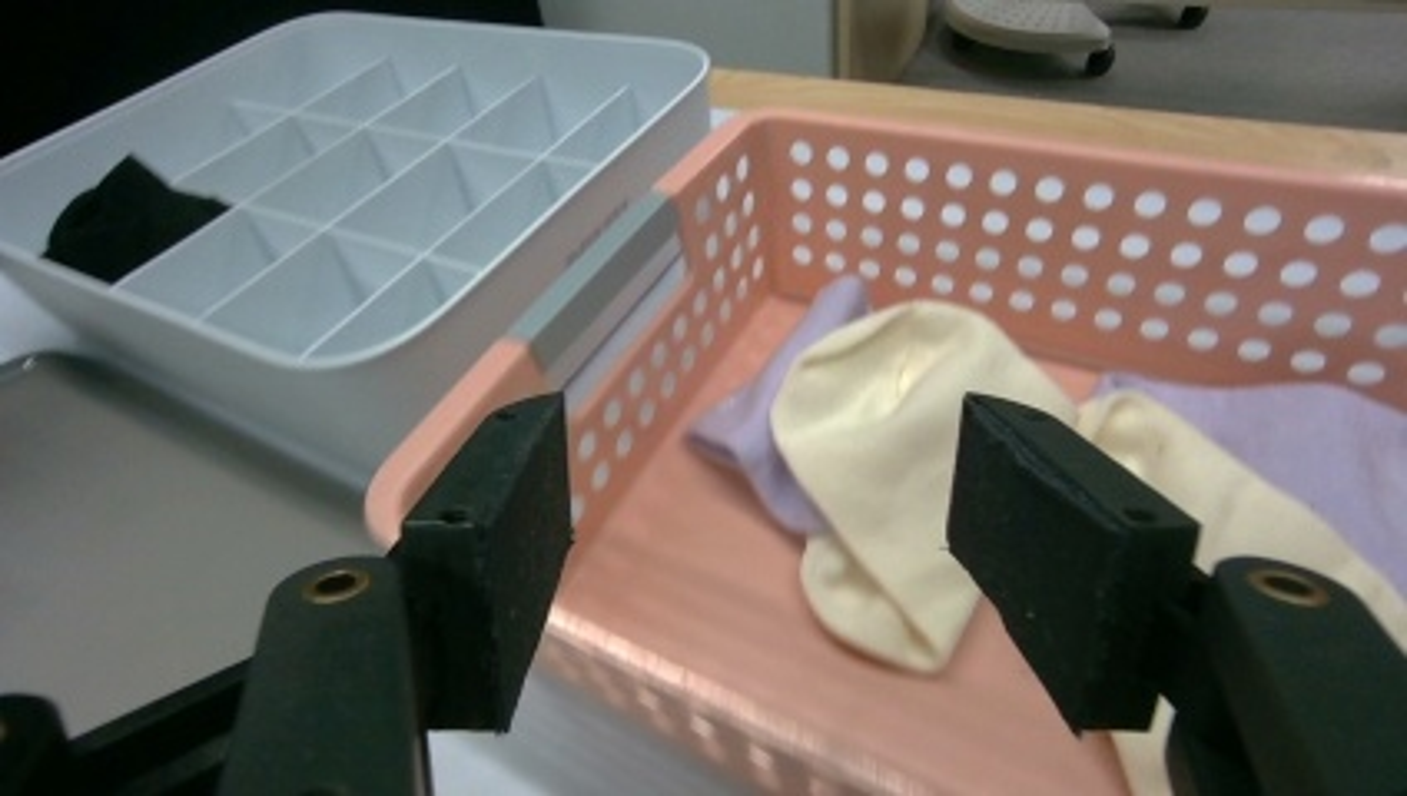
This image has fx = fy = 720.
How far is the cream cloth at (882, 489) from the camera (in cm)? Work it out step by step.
Physical span ≈ 10.6 cm
Edges: (817, 616), (973, 312)
Apparent span = sqrt((973 - 817)^2 + (616 - 312)^2) = 342 px
Depth = focal length * physical span / apparent span = 720 * 10.6 / 342 = 22.3 cm
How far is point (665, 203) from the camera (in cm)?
24.0
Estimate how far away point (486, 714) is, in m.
0.072
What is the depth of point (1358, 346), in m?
0.222
